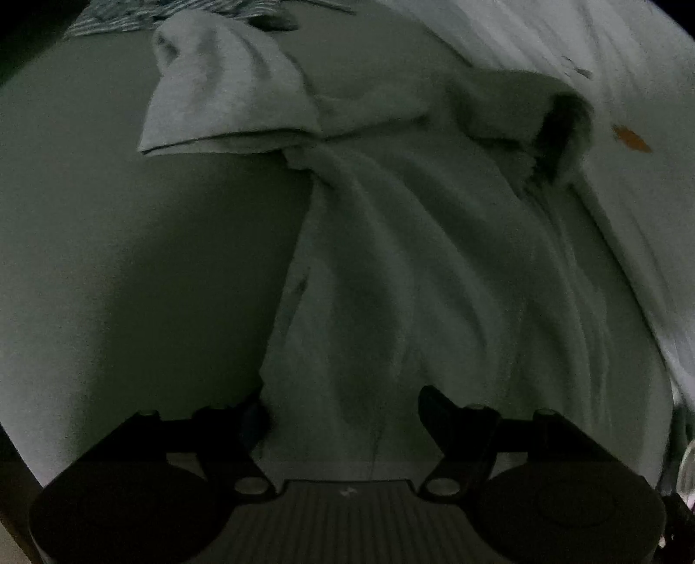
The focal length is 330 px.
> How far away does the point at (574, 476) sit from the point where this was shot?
5 cm.
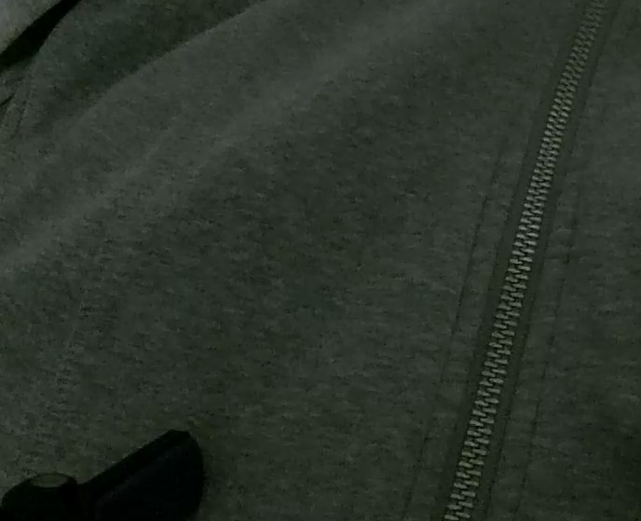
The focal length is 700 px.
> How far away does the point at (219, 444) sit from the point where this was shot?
15 cm.
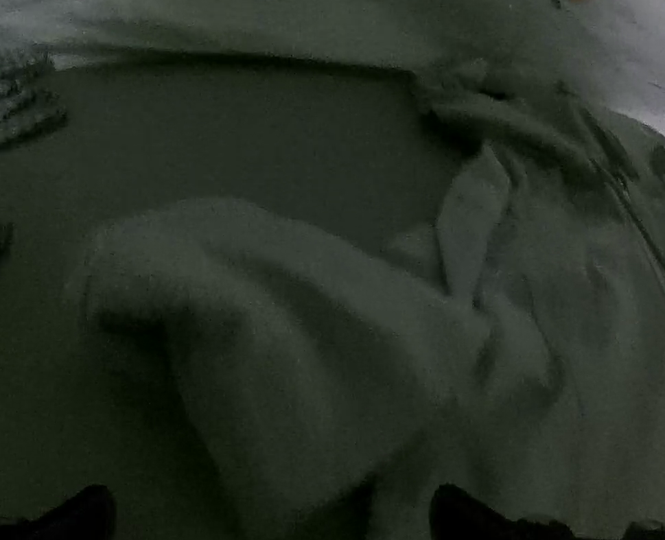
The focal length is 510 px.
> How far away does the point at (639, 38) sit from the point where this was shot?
38 cm.
